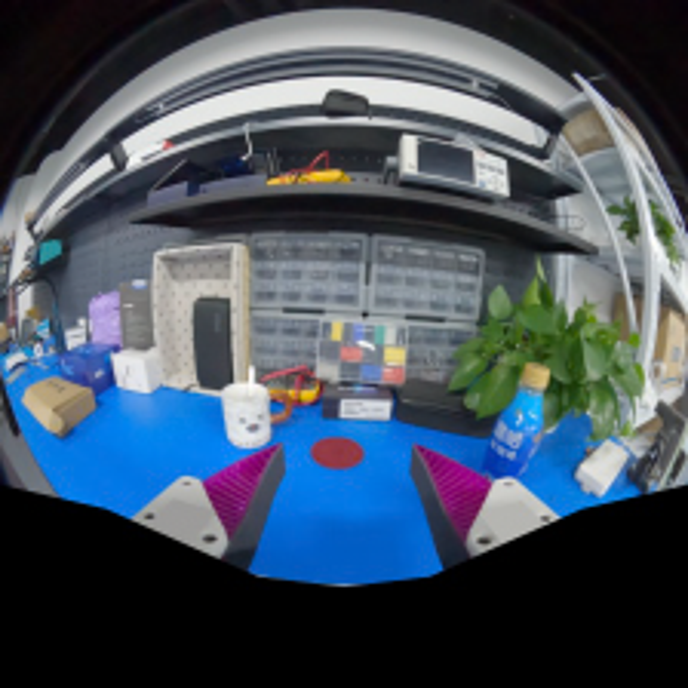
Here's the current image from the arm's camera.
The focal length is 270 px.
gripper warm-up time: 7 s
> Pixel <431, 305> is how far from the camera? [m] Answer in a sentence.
It's 0.601 m away.
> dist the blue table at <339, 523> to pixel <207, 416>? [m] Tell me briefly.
~0.359 m
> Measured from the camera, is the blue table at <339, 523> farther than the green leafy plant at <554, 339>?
No
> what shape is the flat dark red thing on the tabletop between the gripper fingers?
round, a flat disc
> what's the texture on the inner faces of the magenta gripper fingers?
parallel ridges
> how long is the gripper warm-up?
The gripper warm-up is 7 s.
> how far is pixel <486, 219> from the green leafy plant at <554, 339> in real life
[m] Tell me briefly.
Somewhere around 0.290 m.
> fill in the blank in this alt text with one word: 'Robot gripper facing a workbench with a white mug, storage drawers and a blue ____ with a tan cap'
bottle
